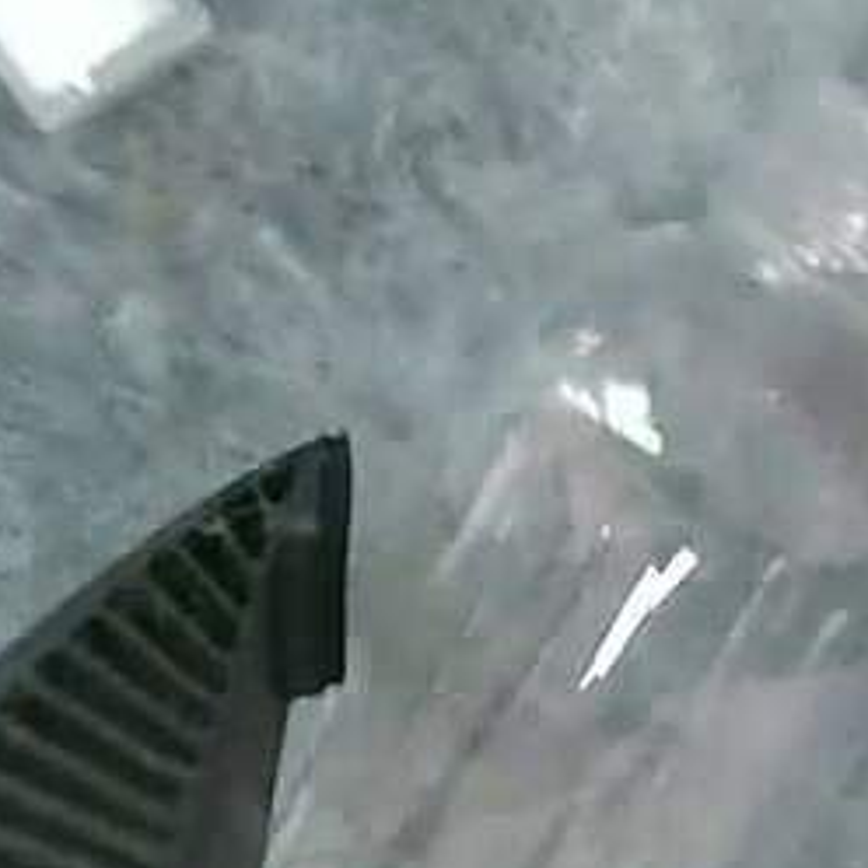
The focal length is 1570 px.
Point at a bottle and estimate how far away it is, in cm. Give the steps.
Position in the image: (628, 680)
Endpoints: (461, 507), (836, 795)
Size in pixels = √((836 − 461)² + (795 − 507)²) = 473 px
True size ≈ 4.4 cm
Depth = focal length × true size ÷ size in pixels = 1570 × 4.4 ÷ 473 = 14.6 cm
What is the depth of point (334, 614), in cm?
12.2
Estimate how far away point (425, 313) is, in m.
0.145
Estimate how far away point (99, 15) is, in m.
0.130
